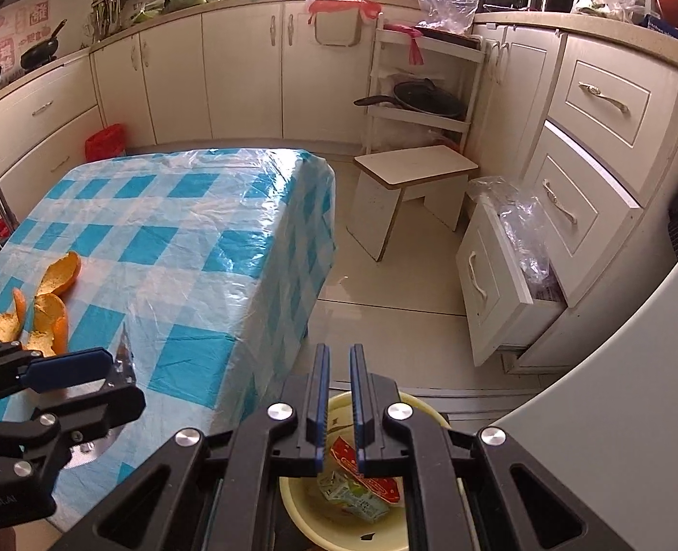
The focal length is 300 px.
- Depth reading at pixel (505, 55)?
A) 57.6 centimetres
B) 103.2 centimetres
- A
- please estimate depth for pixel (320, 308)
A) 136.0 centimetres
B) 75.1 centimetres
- B
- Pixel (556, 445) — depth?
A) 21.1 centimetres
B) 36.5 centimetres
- A
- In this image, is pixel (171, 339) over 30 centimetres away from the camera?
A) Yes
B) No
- B
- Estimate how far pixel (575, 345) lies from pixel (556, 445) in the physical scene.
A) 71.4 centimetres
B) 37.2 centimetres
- B
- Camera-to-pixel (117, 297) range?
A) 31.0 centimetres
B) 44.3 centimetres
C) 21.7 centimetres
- C
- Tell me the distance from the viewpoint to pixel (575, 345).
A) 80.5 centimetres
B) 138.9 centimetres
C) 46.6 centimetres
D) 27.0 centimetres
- C
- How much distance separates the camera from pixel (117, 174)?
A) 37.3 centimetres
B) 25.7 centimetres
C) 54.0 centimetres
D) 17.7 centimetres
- A
